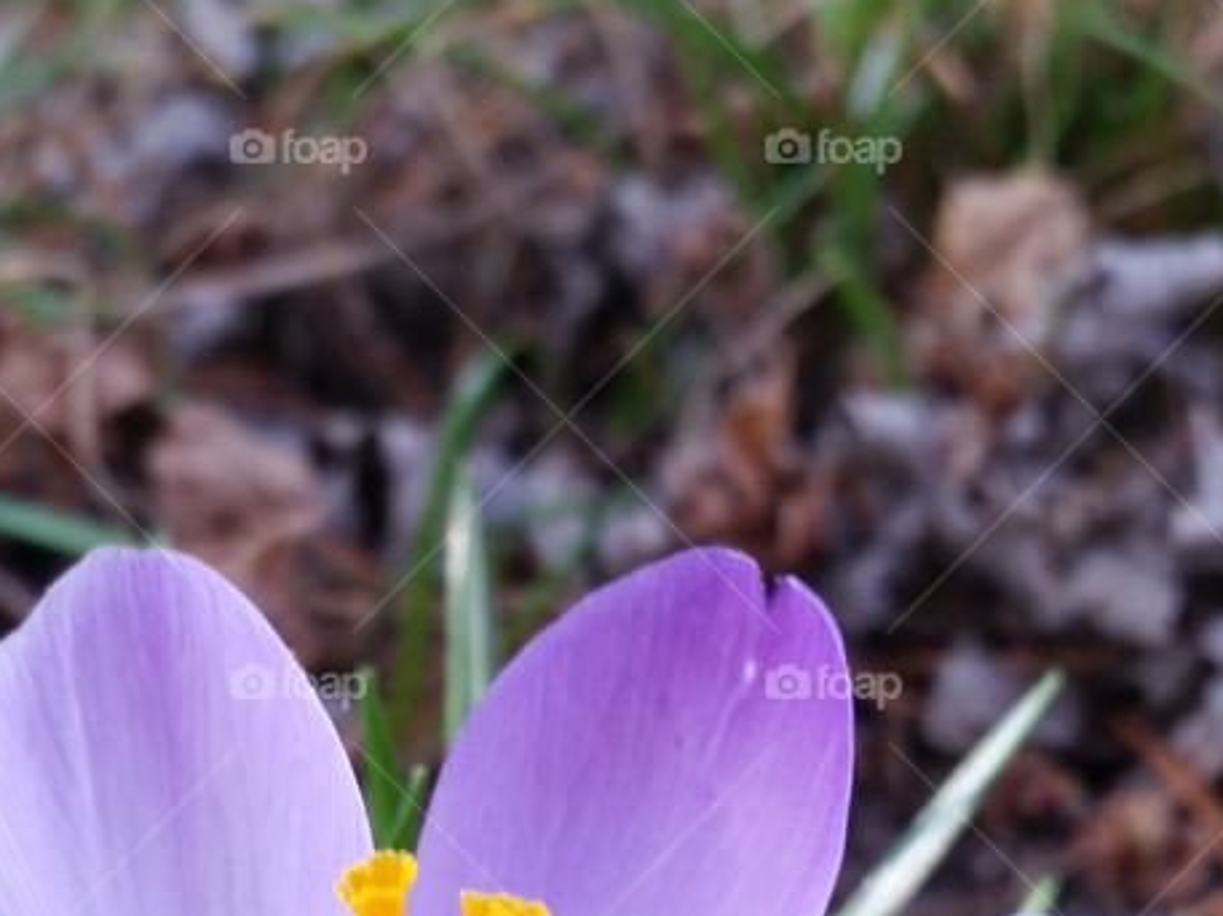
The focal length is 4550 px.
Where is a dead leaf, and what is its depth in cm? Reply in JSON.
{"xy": [996, 282], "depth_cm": 46.7}
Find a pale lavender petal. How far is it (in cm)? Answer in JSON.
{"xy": [183, 893], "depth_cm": 24.0}
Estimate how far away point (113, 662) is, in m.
0.240
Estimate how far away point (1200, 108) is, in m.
0.488
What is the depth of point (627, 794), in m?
0.241
